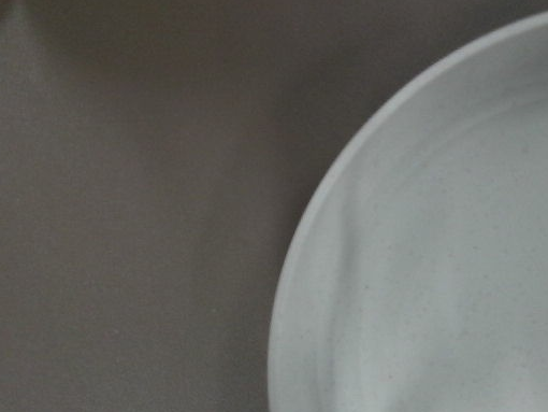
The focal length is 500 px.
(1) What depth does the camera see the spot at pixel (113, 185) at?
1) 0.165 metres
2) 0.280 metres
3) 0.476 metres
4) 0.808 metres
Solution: 1)
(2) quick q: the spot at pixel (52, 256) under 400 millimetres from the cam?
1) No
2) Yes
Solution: 2)
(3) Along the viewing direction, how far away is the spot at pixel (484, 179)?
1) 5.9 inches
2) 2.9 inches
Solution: 1)
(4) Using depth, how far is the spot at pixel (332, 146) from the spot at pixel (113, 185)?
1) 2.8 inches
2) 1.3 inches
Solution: 1)
